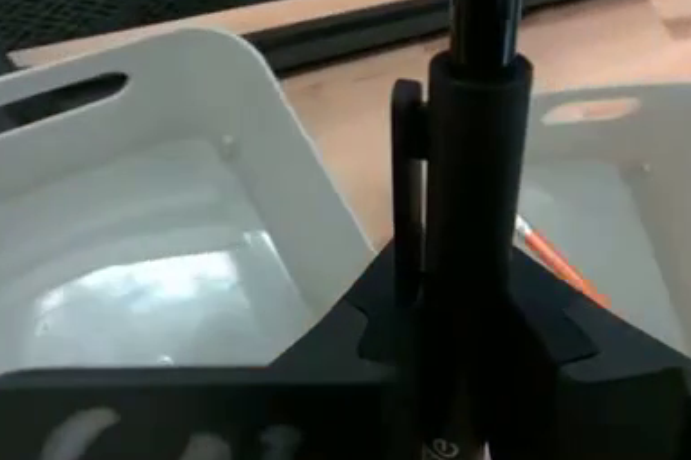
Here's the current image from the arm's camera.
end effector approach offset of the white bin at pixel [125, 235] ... 4.8 inches.
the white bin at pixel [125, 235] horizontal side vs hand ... Left.
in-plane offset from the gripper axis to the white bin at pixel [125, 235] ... Left by 4.8 inches, down by 2.5 inches.
